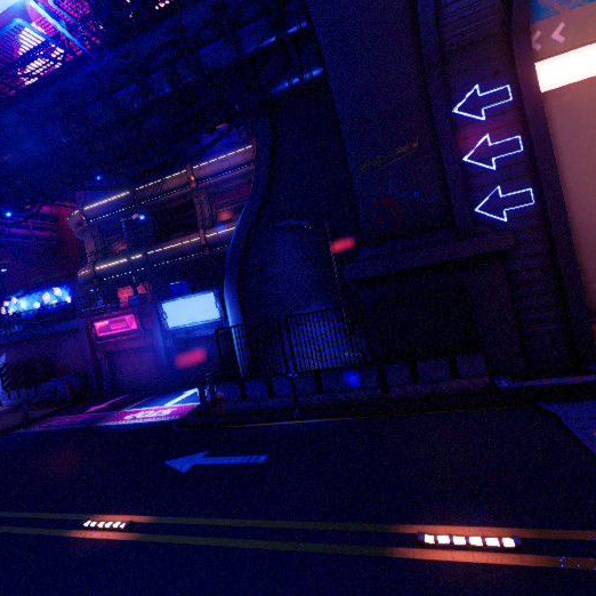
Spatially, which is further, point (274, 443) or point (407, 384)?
point (407, 384)

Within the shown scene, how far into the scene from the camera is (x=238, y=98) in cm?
1207

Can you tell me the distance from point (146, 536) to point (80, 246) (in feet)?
138

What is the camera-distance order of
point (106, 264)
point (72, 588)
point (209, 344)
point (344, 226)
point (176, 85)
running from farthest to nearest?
point (106, 264) > point (209, 344) > point (344, 226) > point (176, 85) > point (72, 588)

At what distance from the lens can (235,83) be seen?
1243cm

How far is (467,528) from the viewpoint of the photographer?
5.16 metres

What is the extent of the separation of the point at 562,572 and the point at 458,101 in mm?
10676

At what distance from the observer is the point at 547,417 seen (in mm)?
8081

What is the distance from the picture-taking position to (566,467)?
6.16 m

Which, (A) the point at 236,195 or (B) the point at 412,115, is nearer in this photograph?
(B) the point at 412,115

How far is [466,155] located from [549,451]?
7.66 metres

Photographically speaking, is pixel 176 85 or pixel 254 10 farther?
pixel 176 85

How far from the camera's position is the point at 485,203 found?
1041cm

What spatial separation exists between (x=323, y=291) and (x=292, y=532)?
10.2m

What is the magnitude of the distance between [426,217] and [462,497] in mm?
7537

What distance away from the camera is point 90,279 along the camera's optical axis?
27.8m

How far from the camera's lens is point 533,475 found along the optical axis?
6.10 metres

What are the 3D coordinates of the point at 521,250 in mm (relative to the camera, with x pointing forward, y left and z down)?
(10231, -5994, -1293)

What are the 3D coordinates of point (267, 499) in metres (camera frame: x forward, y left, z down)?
(6.73, 0.58, 3.69)

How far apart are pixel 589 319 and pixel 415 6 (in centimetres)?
914

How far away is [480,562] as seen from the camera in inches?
179

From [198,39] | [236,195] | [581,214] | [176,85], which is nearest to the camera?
[581,214]

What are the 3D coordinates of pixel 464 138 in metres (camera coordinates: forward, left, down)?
(10.46, -4.61, -4.47)
